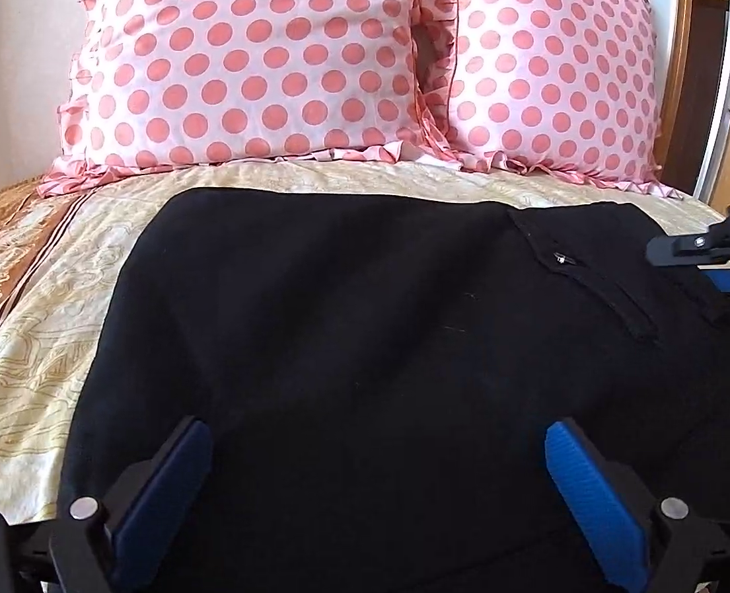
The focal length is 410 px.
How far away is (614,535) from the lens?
65 mm

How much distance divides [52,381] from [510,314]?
0.693ft

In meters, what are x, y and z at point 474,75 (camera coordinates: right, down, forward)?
(0.144, -0.300, 0.476)

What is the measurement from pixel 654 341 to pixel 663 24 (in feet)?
3.032

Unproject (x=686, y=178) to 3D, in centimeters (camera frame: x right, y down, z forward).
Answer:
(225.8, -86.3, 211.7)

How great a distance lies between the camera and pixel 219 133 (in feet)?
1.324

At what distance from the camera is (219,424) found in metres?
0.120

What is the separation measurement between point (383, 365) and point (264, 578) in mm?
84

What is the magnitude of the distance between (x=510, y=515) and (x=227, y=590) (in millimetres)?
82

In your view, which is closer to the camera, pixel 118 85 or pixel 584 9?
pixel 118 85

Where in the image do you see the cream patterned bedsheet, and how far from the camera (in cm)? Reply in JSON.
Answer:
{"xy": [52, 303], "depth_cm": 18.9}

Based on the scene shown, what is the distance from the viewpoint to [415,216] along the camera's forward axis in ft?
0.736

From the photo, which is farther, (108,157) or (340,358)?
(108,157)

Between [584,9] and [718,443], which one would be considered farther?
[584,9]

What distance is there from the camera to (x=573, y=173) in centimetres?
51.8

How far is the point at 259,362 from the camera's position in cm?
14.0

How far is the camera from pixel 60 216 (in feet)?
0.978

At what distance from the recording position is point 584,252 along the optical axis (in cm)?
21.5
